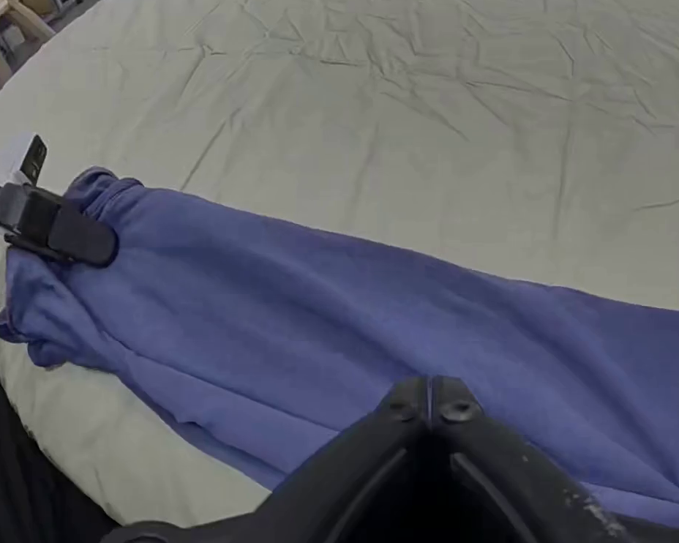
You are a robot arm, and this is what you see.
<question>Give the depth of the spot at (641, 307) relative to the camera.</question>
<answer>~20.9 cm</answer>
<question>Give the depth of the spot at (473, 443) relative to the camera.</question>
<answer>~7.8 cm</answer>
<question>Give the depth of the spot at (136, 70) relative to the camera.</question>
<answer>~49.5 cm</answer>
<question>Give the depth of the spot at (325, 251) relative to the camera.</question>
<answer>~26.3 cm</answer>
<question>Give the depth of the spot at (97, 133) relative to the camera.</question>
<answer>~43.8 cm</answer>
<question>Give the depth of the spot at (249, 203) relative to the camera.</question>
<answer>~33.0 cm</answer>
<question>I'd like the distance from the camera to the spot at (83, 289).</question>
<answer>~30.3 cm</answer>
